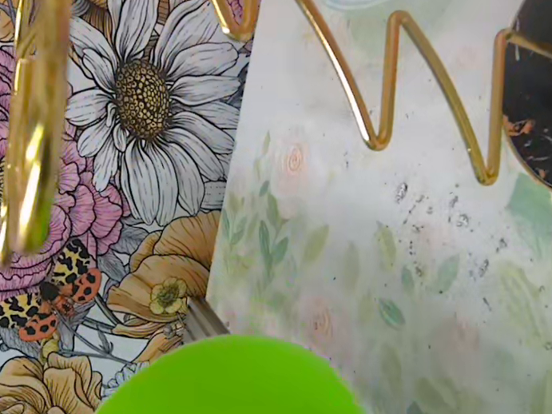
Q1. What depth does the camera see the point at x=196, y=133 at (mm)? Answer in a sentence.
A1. Measured from the camera, the point at x=196, y=133 is 803 mm away.

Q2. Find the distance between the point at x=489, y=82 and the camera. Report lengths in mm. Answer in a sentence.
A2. The camera is separated from the point at x=489, y=82 by 383 mm.

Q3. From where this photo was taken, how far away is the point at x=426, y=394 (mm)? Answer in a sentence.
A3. The range from the camera to the point at x=426, y=394 is 409 mm.

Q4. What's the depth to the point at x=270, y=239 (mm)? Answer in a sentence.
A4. The point at x=270, y=239 has a depth from the camera of 644 mm.

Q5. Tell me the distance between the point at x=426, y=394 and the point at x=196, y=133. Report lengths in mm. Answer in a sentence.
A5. Between the point at x=426, y=394 and the point at x=196, y=133, the distance is 514 mm.

